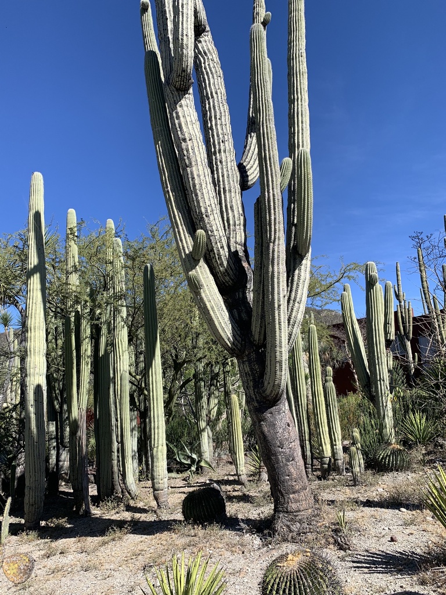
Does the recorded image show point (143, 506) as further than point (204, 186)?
Yes

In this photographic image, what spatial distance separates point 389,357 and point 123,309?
5.65m

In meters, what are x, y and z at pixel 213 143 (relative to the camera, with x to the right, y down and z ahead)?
(-0.12, -1.89, 5.36)

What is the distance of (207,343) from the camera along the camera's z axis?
10.0m

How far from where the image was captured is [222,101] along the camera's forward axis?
5477 millimetres

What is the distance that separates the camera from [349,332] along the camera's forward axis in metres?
8.49

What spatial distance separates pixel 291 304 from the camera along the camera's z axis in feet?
16.0

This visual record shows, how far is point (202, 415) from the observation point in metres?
10.5

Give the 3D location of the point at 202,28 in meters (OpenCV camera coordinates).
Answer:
(-0.27, -3.51, 5.67)

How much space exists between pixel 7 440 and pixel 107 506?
3338mm

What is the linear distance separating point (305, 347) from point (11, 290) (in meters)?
11.1

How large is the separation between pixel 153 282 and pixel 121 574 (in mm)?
3845

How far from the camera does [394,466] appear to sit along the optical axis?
7082mm

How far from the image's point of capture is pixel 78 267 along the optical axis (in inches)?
330

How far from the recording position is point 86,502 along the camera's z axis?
6895 mm

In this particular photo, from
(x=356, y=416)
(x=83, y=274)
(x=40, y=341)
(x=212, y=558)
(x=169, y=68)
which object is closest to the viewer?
(x=212, y=558)

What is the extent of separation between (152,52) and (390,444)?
7.06 metres

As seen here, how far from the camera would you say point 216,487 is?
19.7 feet

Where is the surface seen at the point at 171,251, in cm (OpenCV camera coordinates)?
(-118, -106, 1003)

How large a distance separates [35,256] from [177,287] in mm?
3427

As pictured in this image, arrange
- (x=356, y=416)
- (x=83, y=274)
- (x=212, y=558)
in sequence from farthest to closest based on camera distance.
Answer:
(x=356, y=416), (x=83, y=274), (x=212, y=558)

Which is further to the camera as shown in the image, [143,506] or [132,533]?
[143,506]

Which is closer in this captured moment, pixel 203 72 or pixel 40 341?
pixel 203 72
